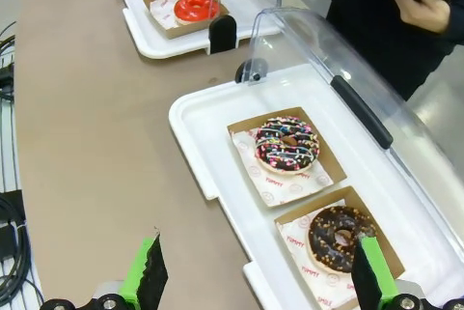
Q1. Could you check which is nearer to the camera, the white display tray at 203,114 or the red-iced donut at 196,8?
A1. the white display tray

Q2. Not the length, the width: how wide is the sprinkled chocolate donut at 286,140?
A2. 9.1 centimeters

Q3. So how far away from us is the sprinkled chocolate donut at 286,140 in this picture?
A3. 49.8 centimeters

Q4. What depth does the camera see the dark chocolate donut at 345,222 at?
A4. 44.1 centimeters

